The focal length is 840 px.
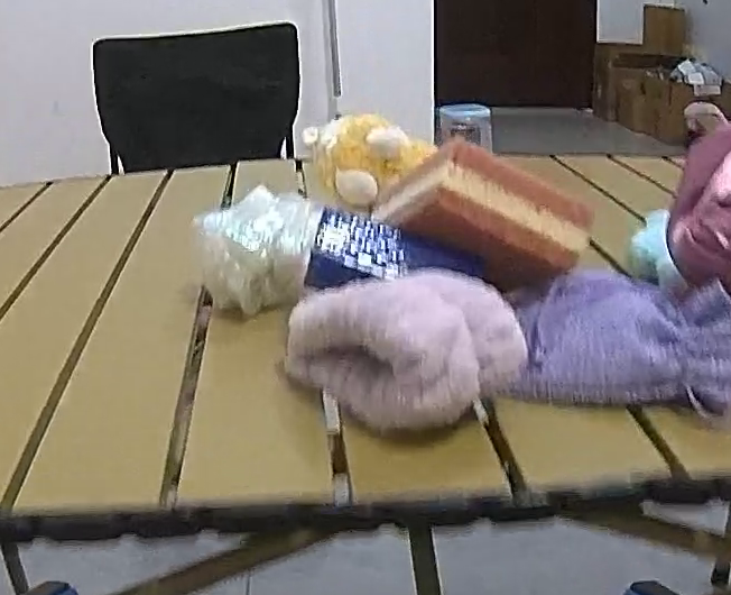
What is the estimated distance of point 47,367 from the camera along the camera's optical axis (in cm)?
37.4

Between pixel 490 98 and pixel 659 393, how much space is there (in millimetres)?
4101

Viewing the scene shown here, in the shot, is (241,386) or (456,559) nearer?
(241,386)

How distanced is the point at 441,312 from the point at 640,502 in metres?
0.096

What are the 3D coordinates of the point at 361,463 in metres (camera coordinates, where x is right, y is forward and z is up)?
(-0.001, 0.292, -0.058)

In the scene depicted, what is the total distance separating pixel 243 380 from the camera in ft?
1.168

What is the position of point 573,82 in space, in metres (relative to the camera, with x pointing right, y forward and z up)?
(1.090, 4.238, 1.146)

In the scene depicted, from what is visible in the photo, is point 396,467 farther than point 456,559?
No

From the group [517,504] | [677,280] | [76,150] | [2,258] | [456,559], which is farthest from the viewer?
[76,150]

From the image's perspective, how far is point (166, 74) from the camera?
1.405 meters

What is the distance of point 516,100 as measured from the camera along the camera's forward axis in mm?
4256

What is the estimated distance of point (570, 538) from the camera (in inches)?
39.91

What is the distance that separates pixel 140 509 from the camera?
26.7 cm

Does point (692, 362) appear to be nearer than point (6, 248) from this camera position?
Yes

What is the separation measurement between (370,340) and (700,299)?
136 millimetres

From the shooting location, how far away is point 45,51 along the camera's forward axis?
181.4 cm

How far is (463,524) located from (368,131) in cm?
26.5

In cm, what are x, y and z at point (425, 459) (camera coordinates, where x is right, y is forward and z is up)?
(2.1, 29.2, -5.7)

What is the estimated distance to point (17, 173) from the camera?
6.258 feet

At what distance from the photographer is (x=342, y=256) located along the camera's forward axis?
0.348 meters

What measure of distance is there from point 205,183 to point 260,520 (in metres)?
0.494

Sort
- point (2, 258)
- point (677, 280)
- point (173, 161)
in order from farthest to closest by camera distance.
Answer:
point (173, 161)
point (2, 258)
point (677, 280)

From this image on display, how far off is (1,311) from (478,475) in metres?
0.298
